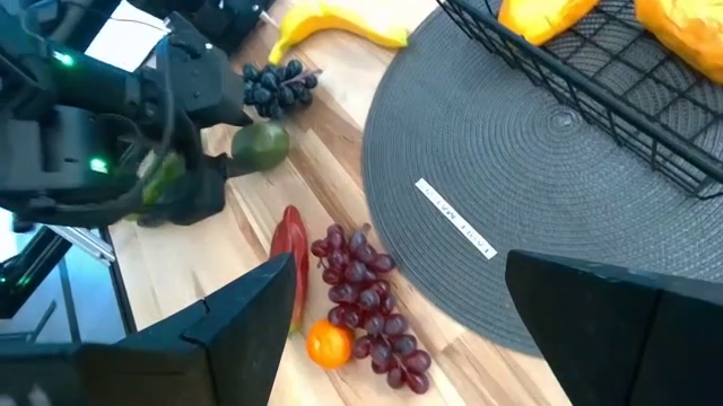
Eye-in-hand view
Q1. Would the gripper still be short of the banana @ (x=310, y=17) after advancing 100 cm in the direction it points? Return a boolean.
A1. false

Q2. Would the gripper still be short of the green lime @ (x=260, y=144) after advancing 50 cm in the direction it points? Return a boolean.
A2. false

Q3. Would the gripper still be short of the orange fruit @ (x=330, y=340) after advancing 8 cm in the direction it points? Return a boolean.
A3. true

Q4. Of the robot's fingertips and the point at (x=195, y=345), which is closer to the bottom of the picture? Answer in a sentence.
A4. The point at (x=195, y=345) is nearer the bottom of the picture than the robot's fingertips.

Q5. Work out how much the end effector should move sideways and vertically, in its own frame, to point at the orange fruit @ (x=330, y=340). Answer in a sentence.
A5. Move the gripper 4.6 cm to the left and 17.0 cm down.

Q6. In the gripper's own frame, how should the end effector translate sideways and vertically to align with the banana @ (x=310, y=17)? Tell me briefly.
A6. You'd move 8.5 cm to the left and 11.4 cm up.

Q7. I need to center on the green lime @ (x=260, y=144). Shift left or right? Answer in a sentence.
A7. To grasp the green lime @ (x=260, y=144), the jaws have to slide left.

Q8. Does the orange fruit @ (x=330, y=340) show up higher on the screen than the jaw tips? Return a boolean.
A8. False.

